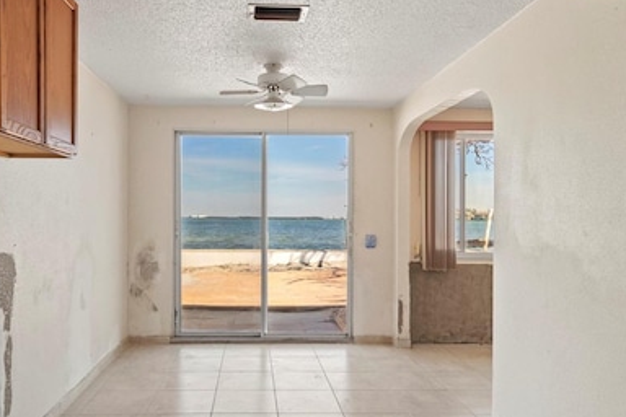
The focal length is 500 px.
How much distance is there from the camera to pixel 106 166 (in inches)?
170

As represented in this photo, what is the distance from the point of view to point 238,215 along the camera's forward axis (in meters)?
7.17

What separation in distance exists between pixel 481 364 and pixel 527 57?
116 inches

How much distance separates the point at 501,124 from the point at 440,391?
2040mm

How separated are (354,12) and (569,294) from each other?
184 cm

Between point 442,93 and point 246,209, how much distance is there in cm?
321

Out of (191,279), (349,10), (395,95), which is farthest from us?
(191,279)

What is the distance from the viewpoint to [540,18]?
2.79 metres

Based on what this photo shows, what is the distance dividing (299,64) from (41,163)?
77.4 inches

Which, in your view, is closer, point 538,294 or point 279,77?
point 538,294

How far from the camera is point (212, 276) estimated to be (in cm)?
1342

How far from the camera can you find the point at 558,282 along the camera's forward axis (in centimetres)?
254

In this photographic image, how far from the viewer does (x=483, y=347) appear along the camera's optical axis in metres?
5.41

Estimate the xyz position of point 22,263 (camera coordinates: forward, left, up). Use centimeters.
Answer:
(258, 161, -30)

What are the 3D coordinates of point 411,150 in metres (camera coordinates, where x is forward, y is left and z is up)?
(5.56, -1.02, 0.60)

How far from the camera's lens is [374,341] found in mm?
5365

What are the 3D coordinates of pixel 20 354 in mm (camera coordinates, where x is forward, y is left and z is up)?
(2520, 1616, -803)

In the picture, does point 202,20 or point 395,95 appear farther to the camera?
point 395,95

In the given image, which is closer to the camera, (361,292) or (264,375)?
(264,375)

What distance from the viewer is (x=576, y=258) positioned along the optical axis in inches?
95.0

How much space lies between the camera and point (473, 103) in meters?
5.23

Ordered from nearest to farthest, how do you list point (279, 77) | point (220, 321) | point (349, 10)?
1. point (349, 10)
2. point (279, 77)
3. point (220, 321)

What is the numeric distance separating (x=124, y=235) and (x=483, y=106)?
3.87 meters
